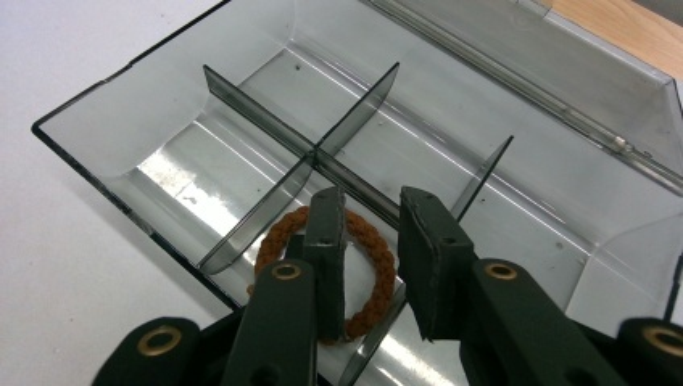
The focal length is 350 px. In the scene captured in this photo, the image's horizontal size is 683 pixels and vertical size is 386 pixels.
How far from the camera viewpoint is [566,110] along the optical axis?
128 mm

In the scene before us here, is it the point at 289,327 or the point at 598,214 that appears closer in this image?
the point at 289,327

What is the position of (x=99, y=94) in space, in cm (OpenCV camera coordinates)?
(-7.8, -3.2, 11.2)

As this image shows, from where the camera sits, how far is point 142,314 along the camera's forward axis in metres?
0.125

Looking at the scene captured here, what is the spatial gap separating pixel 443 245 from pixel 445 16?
0.617 ft

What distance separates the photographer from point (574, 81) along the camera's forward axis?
0.651 ft

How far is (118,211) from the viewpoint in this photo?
13.9 cm

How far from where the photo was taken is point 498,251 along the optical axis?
14.9 centimetres

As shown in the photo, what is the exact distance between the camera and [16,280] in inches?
4.91

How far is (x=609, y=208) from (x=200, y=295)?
0.165 meters

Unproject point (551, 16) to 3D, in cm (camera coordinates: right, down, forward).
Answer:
(13.4, -11.2, 21.9)

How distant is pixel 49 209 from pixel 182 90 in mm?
70

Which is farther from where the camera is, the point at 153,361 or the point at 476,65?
the point at 476,65

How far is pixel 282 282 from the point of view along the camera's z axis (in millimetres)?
64

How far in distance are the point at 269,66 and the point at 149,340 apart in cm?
15.0

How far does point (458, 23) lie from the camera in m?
0.210

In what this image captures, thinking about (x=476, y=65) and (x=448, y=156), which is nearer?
(x=476, y=65)

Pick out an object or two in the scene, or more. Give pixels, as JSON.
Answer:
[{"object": "brown braided cord ring", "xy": [366, 269]}]
